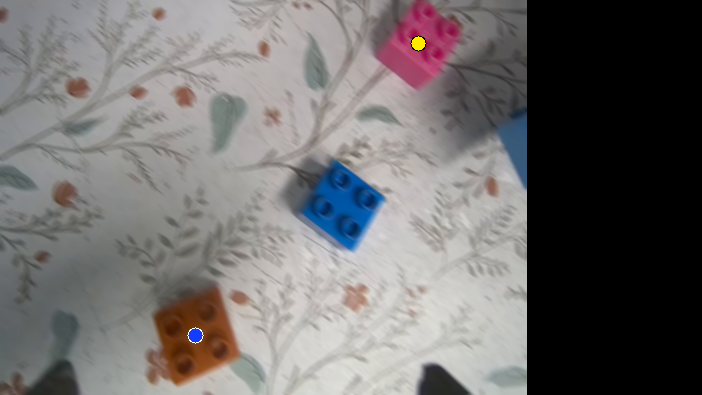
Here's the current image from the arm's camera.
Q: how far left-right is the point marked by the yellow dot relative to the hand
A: 87mm to the right
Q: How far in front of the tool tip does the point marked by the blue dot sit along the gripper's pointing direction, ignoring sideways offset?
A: 54mm
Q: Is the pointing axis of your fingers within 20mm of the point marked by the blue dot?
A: No
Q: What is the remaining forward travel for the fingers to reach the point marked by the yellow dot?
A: 144mm
